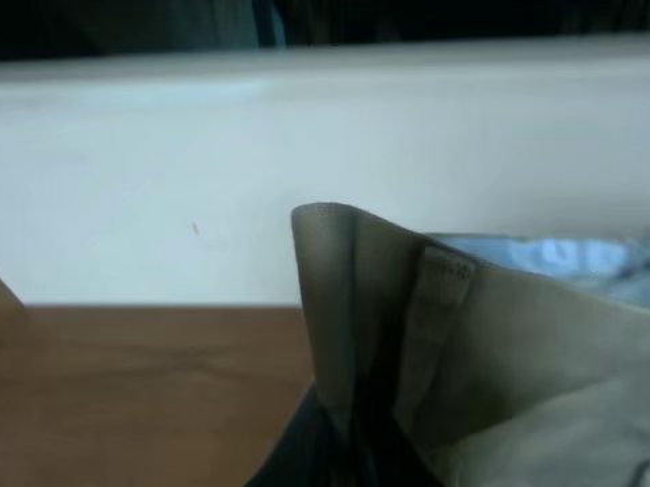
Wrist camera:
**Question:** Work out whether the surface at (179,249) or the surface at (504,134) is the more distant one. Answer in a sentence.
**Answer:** Between the surface at (504,134) and the surface at (179,249), the one that lies farther from the camera is the surface at (179,249).

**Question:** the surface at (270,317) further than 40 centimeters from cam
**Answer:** Yes

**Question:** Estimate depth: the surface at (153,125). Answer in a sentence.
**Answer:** Seen from the camera, the surface at (153,125) lies at a depth of 50.1 centimeters.

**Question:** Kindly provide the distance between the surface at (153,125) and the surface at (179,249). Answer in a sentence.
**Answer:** The real-world distance between the surface at (153,125) and the surface at (179,249) is approximately 19.5 centimeters.

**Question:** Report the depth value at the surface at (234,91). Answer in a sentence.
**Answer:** In this image, the depth of the surface at (234,91) is roughly 46.5 centimeters.

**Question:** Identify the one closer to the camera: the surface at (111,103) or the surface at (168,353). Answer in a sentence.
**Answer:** Comparing the surface at (111,103) with the surface at (168,353), the nearer to the camera is the surface at (111,103).

